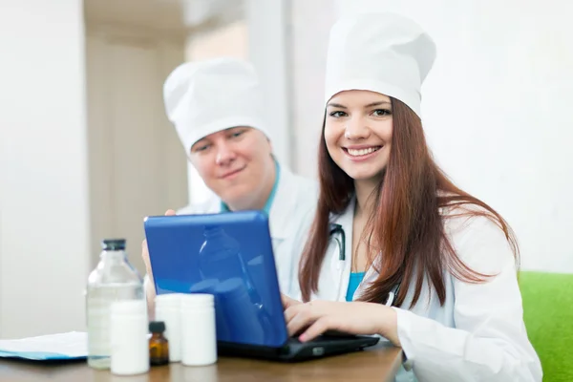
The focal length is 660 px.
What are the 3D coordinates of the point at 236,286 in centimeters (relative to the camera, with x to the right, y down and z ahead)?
(-8, 15, 105)

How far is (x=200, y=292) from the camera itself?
1110mm

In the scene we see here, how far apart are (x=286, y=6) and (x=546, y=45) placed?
139cm

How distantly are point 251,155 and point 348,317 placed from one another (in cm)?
121

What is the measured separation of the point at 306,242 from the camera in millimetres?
1802

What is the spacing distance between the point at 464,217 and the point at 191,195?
2451 millimetres

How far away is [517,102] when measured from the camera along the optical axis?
218cm

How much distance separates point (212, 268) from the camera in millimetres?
1071

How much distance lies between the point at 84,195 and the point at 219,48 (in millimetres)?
1268

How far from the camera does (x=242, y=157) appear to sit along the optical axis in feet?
7.45

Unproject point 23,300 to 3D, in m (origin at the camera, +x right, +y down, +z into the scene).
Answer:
(-1.02, 0.42, 2.58)

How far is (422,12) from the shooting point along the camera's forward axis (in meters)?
2.53

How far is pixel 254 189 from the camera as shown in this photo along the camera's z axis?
231cm

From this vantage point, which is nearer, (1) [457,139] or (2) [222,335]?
(2) [222,335]

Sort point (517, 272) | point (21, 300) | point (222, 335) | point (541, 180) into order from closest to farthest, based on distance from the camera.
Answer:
point (222, 335), point (517, 272), point (541, 180), point (21, 300)

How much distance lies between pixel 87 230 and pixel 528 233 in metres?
1.70

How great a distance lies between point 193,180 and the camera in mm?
3721

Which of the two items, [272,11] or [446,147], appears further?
[272,11]

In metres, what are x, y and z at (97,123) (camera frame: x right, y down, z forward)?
(-1.00, -0.36, 3.51)

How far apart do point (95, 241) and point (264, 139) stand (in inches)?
59.1

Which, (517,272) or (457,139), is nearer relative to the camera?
(517,272)

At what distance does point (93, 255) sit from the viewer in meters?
3.38

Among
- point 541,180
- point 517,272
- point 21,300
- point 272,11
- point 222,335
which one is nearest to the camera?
point 222,335
